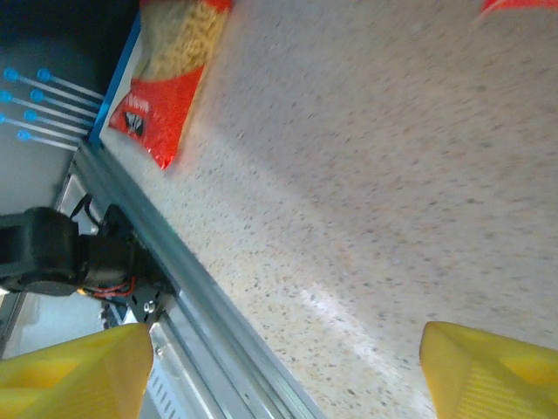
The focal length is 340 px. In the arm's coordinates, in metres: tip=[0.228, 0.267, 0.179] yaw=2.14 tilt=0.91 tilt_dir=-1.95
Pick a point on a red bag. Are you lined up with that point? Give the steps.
Red bag: at (174, 78)
Going straight down, the gripper lands at: (437, 313)
Gap right in the picture ≈ -0.243 m
Gap up in the picture ≈ 0.251 m
Picture right, in the arm's axes = (cos(yaw), sin(yaw)) = (cos(2.14), sin(2.14)) = (-0.539, 0.842)
Picture up, in the arm's axes = (-sin(yaw), cos(yaw)) = (-0.842, -0.539)
Move = gap right × picture right + gap up × picture up = -0.243 × (-0.539, 0.842) + 0.251 × (-0.842, -0.539) = (-0.080, -0.340) m
Target = tip + move = (0.228, 0.267) + (-0.080, -0.340) = (0.148, -0.073) m
Distance to move = √((-0.080)² + (-0.340)²) = 0.349 m
Lined up (within 0.02 m)? 0.349 ≥ 0.02, so no
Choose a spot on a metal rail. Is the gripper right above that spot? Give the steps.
Metal rail: at (200, 297)
Going straight down, the gripper lands at: (437, 313)
Gap right in the picture ≈ -0.238 m
Gap up in the picture ≈ 0.011 m
Picture right, in the arm's axes = (cos(yaw), sin(yaw)) = (cos(2.14), sin(2.14)) = (-0.539, 0.842)
Picture up, in the arm's axes = (-sin(yaw), cos(yaw)) = (-0.842, -0.539)
Move = gap right × picture right + gap up × picture up = -0.238 × (-0.539, 0.842) + 0.011 × (-0.842, -0.539) = (0.119, -0.206) m
Target = tip + move = (0.228, 0.267) + (0.119, -0.206) = (0.347, 0.061) m
Distance to move = √(0.119² + (-0.206)²) = 0.238 m
Lined up (within 0.02 m)? 0.238 ≥ 0.02, so no
